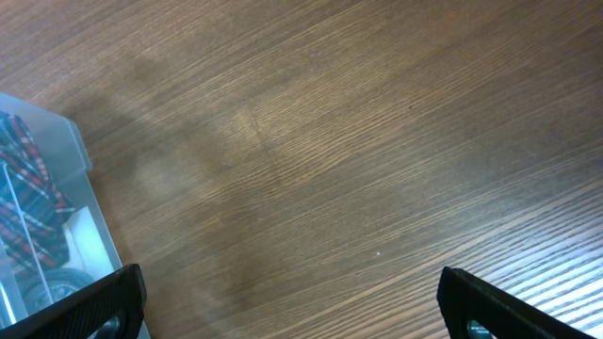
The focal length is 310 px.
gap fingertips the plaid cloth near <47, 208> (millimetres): 290
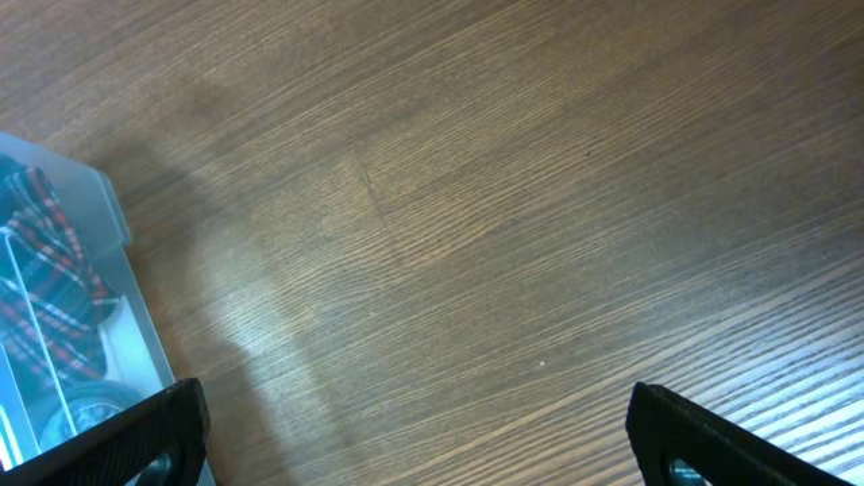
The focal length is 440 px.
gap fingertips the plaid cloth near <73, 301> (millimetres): 293
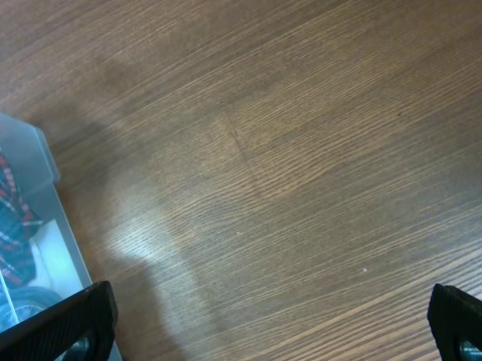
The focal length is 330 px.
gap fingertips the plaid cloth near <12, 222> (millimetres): 290
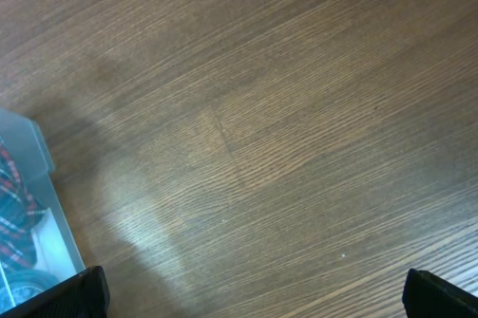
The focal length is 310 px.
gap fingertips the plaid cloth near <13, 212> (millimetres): 293
